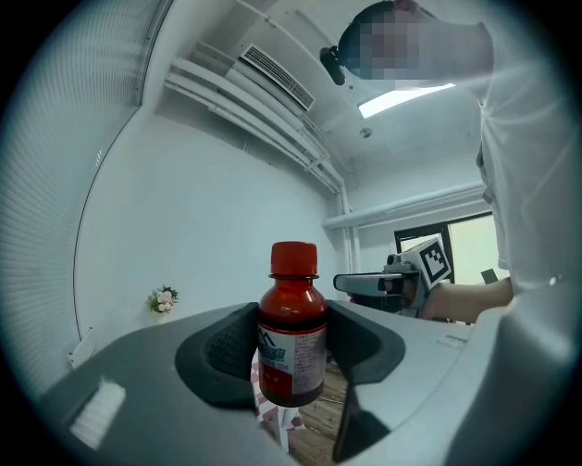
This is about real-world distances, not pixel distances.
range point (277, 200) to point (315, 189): 3.9ft
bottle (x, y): (291, 330)
